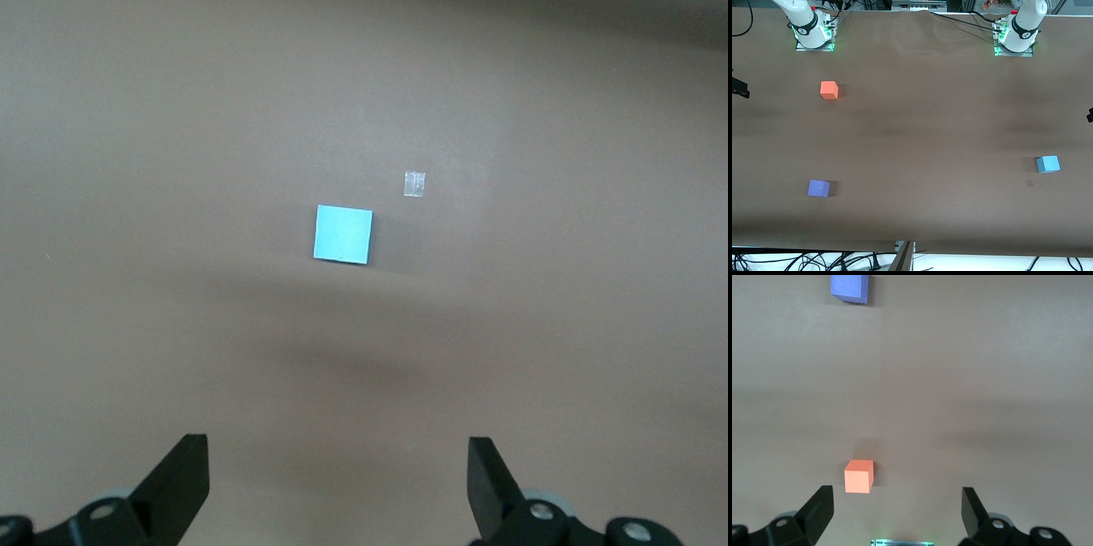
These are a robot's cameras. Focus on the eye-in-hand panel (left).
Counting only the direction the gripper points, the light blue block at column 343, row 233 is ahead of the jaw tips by 37.9 centimeters.
